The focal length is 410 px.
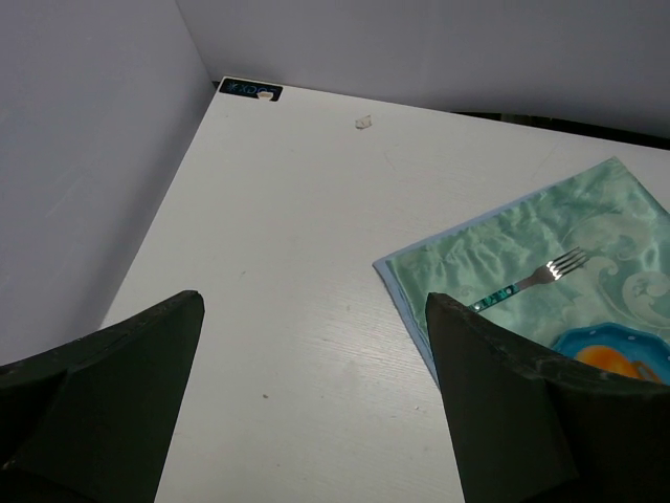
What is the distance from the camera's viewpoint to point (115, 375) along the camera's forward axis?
9.0 centimetres

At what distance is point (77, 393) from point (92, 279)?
58.3cm

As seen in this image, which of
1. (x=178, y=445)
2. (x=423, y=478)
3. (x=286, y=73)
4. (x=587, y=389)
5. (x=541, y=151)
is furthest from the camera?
(x=286, y=73)

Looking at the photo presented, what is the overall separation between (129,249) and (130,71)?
0.857ft

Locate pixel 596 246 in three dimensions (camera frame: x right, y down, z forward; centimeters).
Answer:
(36.4, -1.2, 55.0)

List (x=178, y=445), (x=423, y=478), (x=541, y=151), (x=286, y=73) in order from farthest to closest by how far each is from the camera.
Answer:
(x=286, y=73), (x=541, y=151), (x=178, y=445), (x=423, y=478)

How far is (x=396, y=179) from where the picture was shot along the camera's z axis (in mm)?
620

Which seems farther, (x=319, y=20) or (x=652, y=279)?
(x=319, y=20)

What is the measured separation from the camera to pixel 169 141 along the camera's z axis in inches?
26.68

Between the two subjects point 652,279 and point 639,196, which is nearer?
point 652,279

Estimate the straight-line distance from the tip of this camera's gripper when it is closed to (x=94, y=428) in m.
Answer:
0.081

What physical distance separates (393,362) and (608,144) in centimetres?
46.7

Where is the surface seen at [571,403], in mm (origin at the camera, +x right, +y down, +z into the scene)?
(38, 23, 63)

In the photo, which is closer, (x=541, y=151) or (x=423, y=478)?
(x=423, y=478)

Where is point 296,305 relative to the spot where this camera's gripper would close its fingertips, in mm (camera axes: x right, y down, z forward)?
(-35, 50, 405)

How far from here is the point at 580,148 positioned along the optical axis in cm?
61.6

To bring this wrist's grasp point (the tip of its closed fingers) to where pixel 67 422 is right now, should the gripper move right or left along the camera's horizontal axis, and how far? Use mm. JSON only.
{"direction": "left", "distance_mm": 42}

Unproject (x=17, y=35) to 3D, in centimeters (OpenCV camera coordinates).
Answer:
(-31.0, -22.0, 40.7)

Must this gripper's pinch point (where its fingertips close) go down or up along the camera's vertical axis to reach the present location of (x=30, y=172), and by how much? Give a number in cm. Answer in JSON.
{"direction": "up", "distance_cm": 11.0}

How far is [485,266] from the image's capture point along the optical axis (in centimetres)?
55.1

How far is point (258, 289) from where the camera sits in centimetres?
56.9

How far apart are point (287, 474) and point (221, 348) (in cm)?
17.4

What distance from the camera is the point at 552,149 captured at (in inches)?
24.36

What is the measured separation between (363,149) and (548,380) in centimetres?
60.6

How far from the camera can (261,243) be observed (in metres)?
0.596

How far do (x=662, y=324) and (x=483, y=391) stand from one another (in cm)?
55.6

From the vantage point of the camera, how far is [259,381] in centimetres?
51.8
